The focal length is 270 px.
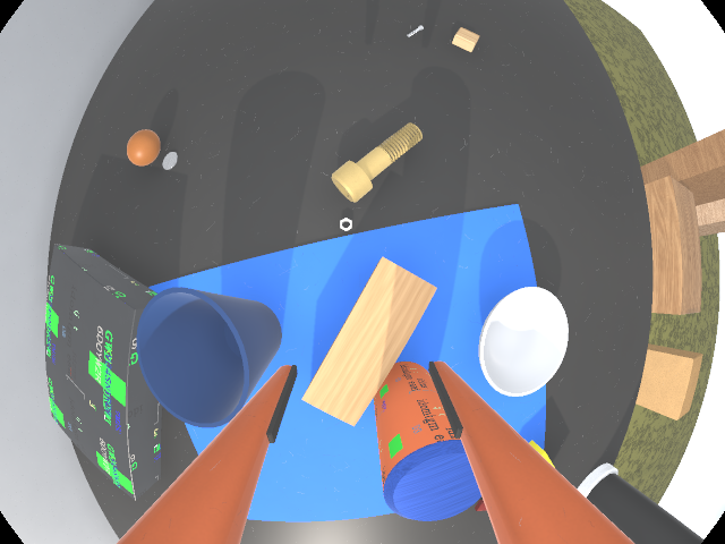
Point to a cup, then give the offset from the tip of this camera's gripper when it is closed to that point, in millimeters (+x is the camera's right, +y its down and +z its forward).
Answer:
[205,353], offset (-127, 30, 91)

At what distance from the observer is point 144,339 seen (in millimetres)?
127

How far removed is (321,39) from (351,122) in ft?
0.474

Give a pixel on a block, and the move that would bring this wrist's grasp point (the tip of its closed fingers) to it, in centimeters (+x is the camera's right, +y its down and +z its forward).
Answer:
(369, 341), offset (0.5, 1.4, 9.2)

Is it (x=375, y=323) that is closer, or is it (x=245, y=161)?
(x=375, y=323)

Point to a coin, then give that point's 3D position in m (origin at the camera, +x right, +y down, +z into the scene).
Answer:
(170, 160), at (-0.215, -0.125, 0.231)

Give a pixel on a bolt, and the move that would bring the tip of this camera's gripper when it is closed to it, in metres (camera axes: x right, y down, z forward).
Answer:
(374, 163), offset (0.009, -0.123, 0.112)

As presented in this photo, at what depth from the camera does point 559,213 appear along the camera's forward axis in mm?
231

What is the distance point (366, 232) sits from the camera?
0.228m

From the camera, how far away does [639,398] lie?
0.622m

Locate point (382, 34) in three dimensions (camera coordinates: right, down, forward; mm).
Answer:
(24, -291, 240)

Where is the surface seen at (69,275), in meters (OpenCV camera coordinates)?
(-0.307, 0.004, 0.163)

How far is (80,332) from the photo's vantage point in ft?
0.526

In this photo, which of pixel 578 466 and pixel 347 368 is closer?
pixel 347 368

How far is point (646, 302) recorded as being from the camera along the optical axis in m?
0.227

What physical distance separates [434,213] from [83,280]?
1.144ft

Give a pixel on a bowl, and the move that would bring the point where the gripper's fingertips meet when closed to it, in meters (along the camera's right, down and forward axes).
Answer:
(523,341), offset (0.153, 0.031, 0.125)

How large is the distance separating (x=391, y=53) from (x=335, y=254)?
9.55 inches

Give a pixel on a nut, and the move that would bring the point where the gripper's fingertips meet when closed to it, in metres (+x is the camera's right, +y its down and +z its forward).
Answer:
(349, 227), offset (-0.011, -0.073, 0.130)

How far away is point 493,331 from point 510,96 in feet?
0.871

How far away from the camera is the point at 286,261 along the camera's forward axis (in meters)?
0.226

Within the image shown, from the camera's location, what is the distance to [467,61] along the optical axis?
23.9 centimetres
